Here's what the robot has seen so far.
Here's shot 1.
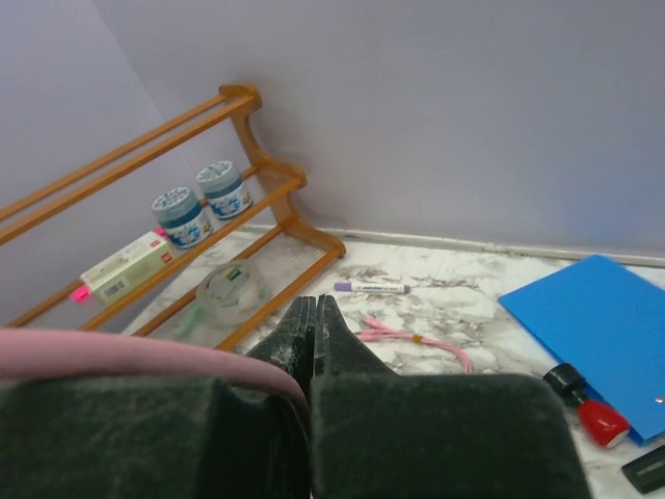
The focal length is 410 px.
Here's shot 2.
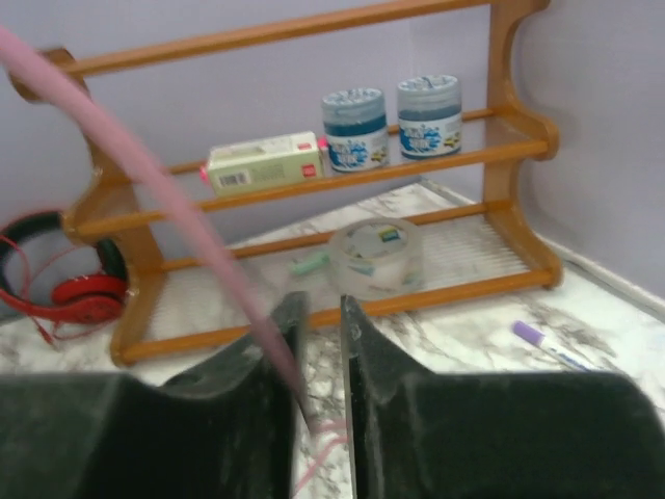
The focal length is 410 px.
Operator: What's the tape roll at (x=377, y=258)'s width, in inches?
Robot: 4.1
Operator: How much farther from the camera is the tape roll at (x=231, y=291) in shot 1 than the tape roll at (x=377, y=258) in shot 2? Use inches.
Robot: 8.2
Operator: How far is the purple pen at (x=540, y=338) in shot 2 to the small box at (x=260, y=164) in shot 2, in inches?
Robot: 12.5
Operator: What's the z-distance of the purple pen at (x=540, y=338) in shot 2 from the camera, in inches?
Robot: 15.3
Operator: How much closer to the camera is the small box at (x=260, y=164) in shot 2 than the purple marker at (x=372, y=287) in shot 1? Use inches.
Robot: 9.7
